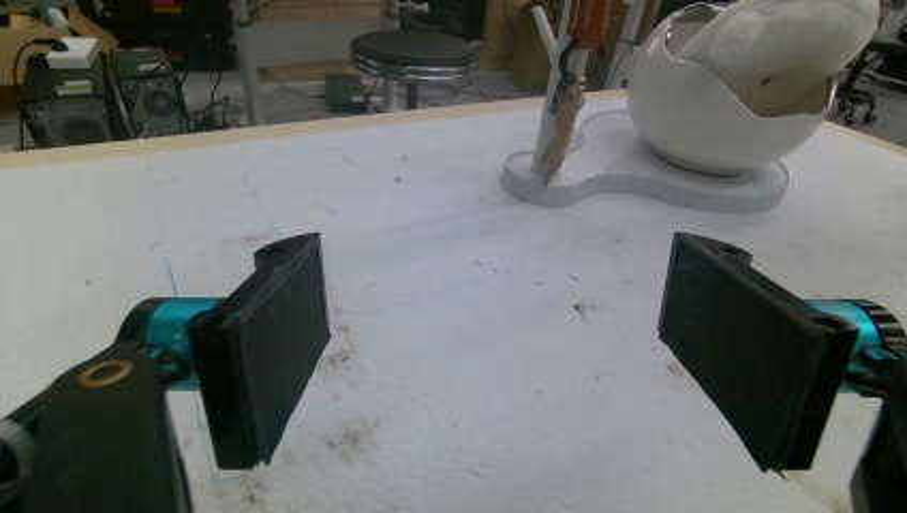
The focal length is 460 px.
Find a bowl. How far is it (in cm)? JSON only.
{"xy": [736, 105], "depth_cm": 29.4}
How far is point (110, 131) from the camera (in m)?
1.15
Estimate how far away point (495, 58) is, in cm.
279.5
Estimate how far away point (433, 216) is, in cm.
28.6
